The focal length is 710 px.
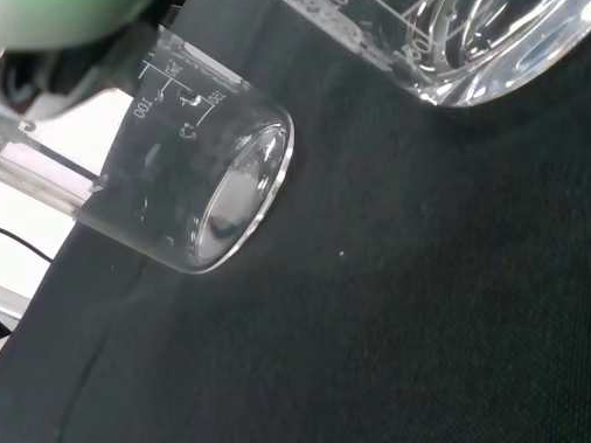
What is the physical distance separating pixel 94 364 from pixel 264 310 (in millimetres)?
131

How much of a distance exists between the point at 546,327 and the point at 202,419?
0.099 metres

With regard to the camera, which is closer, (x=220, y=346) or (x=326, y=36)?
(x=220, y=346)

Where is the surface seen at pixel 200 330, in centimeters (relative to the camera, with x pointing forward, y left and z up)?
(20.2, 2.7, -3.1)

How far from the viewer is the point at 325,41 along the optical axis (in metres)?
0.235

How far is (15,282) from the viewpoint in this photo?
2.341 metres

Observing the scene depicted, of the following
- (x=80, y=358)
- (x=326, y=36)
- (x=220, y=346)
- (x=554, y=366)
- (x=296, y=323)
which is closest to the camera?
(x=554, y=366)

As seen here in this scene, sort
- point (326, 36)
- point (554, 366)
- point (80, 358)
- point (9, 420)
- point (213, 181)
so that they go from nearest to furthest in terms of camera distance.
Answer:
point (554, 366) → point (213, 181) → point (326, 36) → point (80, 358) → point (9, 420)

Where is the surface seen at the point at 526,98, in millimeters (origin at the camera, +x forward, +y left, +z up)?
(126, -40, 21)

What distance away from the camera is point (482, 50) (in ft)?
0.416

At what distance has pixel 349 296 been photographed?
143 millimetres

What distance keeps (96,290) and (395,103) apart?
0.217 meters

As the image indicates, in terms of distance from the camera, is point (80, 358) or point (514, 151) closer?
point (514, 151)

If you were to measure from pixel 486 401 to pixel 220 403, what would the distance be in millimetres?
83

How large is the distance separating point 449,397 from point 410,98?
7.9 centimetres

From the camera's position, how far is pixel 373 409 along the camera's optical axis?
11.9 cm

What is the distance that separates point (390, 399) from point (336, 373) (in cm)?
1.8

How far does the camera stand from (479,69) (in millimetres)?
130

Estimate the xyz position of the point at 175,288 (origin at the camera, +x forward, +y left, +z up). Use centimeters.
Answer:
(23.8, 4.0, -2.2)

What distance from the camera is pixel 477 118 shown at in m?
0.136

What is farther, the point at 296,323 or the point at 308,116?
the point at 308,116

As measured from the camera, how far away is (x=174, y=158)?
204mm

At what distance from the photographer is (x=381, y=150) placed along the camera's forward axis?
16.3 centimetres
